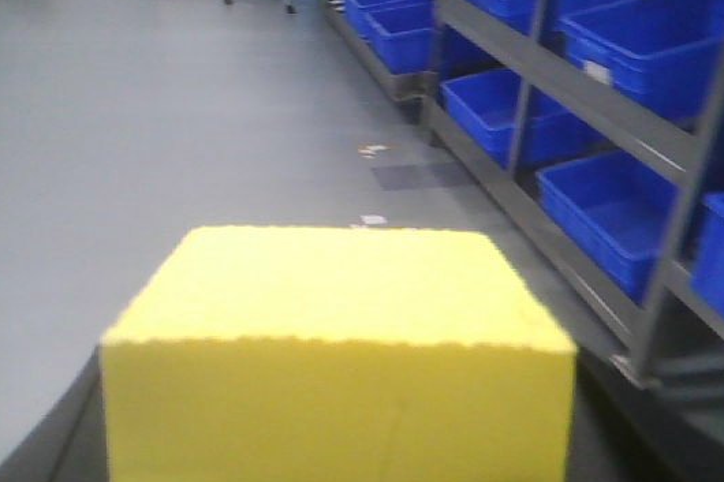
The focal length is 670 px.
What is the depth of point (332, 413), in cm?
7.6
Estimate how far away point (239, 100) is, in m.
2.966
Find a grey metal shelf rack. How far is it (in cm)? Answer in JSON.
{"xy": [577, 85], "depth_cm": 161.2}
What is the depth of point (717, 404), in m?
1.402
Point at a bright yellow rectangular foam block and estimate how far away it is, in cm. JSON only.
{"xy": [336, 377], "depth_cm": 7.4}
